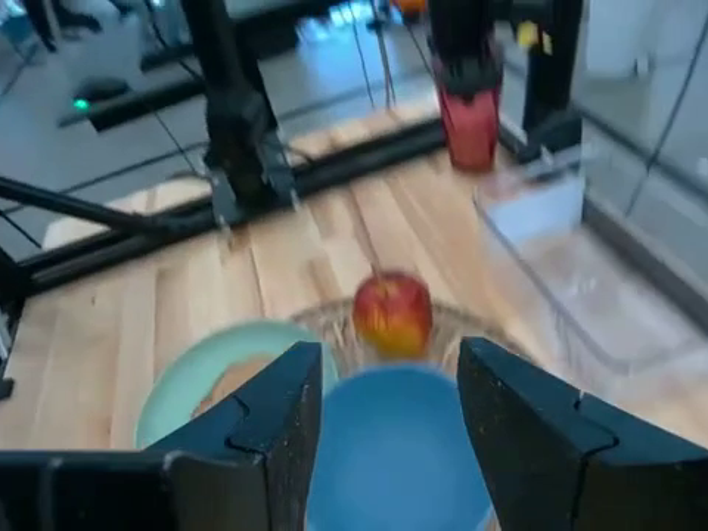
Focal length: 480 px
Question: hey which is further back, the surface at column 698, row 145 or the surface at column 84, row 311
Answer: The surface at column 698, row 145

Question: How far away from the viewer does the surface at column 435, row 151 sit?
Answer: 0.73 m

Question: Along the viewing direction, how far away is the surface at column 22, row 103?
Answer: 3.82 m

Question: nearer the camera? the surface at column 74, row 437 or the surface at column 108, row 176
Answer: The surface at column 74, row 437

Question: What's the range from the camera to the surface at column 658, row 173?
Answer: 1.77 m

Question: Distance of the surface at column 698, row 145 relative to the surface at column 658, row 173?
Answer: 0.24 m

